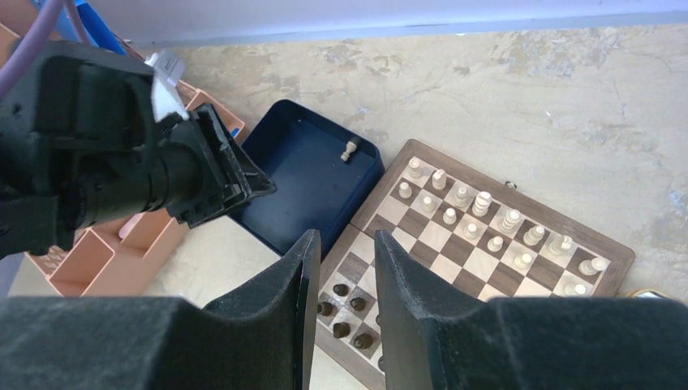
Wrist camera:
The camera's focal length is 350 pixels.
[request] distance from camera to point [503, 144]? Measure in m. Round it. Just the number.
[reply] 0.47
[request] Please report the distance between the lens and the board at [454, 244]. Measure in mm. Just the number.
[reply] 421
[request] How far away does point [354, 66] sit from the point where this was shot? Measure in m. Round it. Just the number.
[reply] 0.57
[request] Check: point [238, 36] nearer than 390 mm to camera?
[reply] No
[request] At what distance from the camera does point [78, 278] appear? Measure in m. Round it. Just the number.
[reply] 0.49
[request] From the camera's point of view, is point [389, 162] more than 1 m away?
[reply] No
